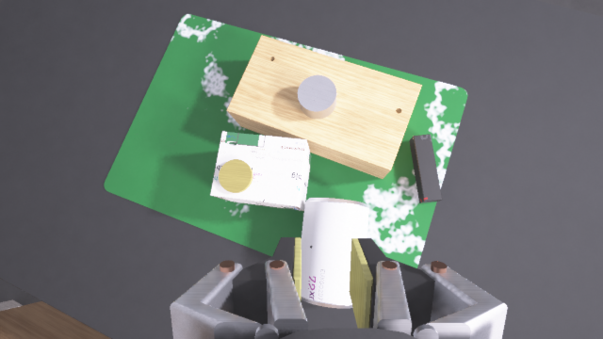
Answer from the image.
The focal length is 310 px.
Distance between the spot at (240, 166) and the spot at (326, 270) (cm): 14.2
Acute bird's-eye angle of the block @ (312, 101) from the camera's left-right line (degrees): 22
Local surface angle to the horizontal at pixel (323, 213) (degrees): 21
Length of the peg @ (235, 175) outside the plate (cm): 0.6
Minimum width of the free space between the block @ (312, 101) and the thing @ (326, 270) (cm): 4.3
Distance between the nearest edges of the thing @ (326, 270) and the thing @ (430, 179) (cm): 6.9
